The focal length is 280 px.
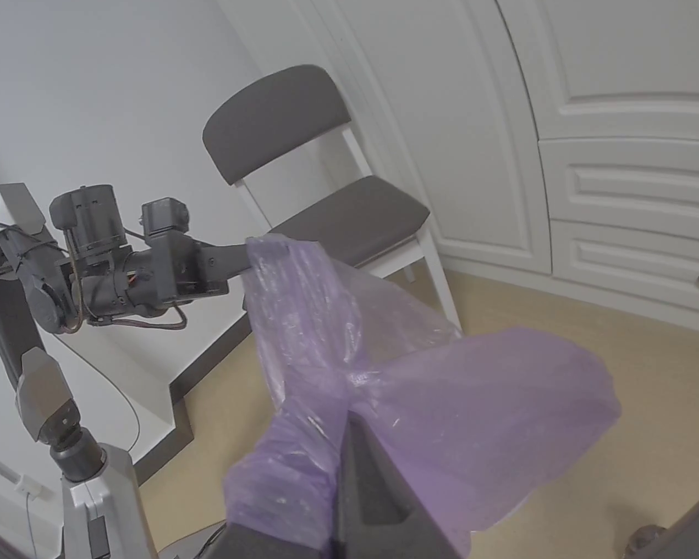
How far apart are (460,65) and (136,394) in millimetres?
1290

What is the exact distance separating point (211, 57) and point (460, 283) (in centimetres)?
123.8

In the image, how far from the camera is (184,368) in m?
1.09

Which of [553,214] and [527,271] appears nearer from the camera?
[553,214]

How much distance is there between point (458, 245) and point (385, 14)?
645 millimetres

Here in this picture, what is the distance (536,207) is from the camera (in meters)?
0.57

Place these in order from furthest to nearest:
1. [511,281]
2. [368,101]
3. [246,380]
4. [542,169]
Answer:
[246,380] → [511,281] → [368,101] → [542,169]

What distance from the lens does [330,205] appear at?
70.4 centimetres

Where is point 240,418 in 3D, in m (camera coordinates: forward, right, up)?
(0.893, -0.373, -0.486)

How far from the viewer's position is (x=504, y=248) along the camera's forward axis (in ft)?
2.38

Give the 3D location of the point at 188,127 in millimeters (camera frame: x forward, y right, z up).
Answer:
(878, -594, 565)

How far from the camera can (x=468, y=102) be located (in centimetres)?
50.3

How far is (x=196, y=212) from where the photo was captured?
3.209 feet

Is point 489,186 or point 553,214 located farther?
point 489,186

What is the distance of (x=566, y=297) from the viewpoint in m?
0.68

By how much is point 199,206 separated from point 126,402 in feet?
2.47

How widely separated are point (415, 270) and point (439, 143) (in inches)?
20.93

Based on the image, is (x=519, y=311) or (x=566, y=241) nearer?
(x=566, y=241)

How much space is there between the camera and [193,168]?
93.3cm

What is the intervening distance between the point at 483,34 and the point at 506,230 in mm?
455

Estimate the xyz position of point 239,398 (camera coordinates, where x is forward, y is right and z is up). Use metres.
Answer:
(0.968, -0.401, -0.446)

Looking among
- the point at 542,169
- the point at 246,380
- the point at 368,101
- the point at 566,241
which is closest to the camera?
the point at 542,169

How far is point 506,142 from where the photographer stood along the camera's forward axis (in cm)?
51.3
